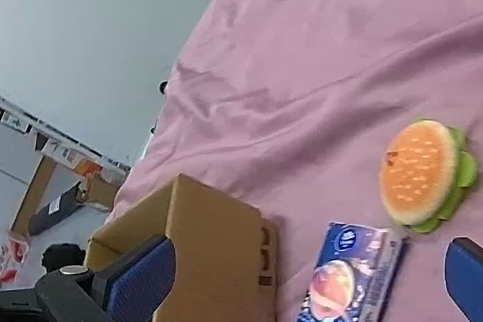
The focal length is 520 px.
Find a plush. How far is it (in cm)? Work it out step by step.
Pixel: (422, 175)
Endpoints: (390, 217), (460, 130)
Apparent size = √((460 - 390)² + (217 - 130)²) = 112 px
Physical size ≈ 6.2 cm
Distance from the camera = focal length × physical size / apparent size = 520 × 6.2 / 112 = 28.8 cm
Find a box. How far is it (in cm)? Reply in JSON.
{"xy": [210, 273], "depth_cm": 32.0}
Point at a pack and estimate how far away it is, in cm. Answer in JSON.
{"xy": [350, 286], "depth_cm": 28.0}
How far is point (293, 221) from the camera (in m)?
0.382
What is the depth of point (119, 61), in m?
1.523
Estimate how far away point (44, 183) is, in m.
2.392
